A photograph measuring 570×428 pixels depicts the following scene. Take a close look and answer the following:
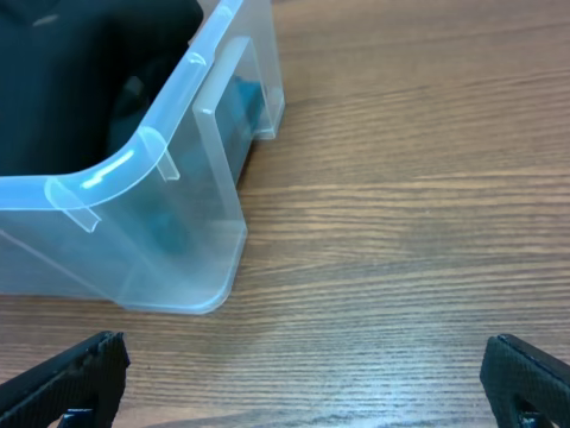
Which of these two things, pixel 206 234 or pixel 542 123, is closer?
pixel 206 234

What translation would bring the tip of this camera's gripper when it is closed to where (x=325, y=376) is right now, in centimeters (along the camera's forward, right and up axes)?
(11.4, 1.8, -5.4)

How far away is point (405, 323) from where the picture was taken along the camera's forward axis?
0.217m

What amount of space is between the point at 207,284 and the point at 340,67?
28.1 centimetres

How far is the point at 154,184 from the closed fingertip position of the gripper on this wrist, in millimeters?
108

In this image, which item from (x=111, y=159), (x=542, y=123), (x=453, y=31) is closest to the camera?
(x=111, y=159)

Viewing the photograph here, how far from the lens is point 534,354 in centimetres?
7.5

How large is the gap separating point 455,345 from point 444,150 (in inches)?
6.17

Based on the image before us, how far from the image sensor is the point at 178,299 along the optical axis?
0.242 m

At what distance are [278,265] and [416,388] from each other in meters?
0.113

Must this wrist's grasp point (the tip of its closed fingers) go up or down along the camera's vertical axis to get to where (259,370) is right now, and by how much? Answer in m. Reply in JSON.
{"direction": "down", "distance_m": 0.054}

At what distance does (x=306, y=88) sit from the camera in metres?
0.393

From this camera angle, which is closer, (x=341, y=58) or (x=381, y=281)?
(x=381, y=281)

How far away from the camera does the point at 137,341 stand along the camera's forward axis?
0.815 feet

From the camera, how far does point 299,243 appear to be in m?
0.270

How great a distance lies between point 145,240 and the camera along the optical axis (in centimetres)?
18.9

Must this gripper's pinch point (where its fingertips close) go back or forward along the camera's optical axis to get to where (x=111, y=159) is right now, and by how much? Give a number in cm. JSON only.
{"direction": "forward", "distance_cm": 5.3}

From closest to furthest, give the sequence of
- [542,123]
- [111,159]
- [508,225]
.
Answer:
[111,159] → [508,225] → [542,123]

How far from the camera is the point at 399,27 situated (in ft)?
1.430

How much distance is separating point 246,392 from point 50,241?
126mm

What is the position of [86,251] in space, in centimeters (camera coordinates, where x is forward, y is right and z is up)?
(19.4, -9.8, -1.8)

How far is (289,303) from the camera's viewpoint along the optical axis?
24.1cm

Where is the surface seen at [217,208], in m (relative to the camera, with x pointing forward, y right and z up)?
(0.261, -0.044, 0.004)

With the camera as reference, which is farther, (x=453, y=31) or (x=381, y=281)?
(x=453, y=31)

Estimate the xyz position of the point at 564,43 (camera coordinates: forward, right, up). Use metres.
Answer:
(0.351, 0.268, 0.163)

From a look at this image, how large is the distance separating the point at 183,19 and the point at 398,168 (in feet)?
0.642

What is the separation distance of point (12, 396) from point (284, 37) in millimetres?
487
